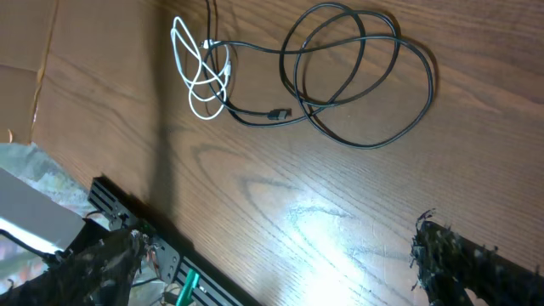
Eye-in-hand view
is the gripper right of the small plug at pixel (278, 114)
no
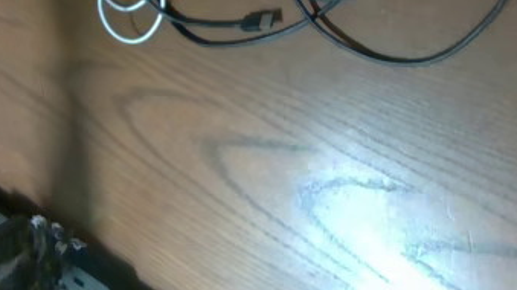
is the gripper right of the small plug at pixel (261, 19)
yes
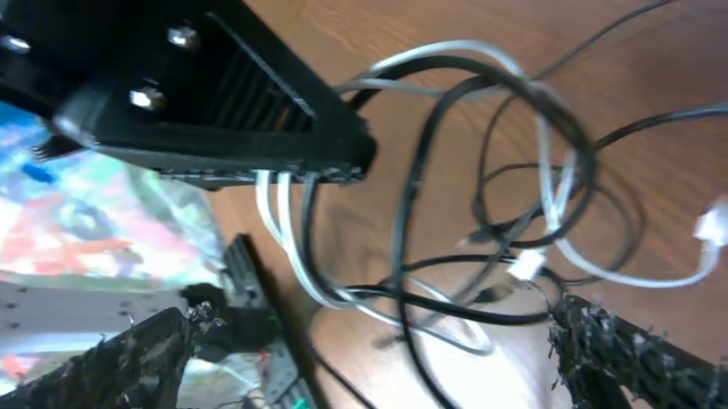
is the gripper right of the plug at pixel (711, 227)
no
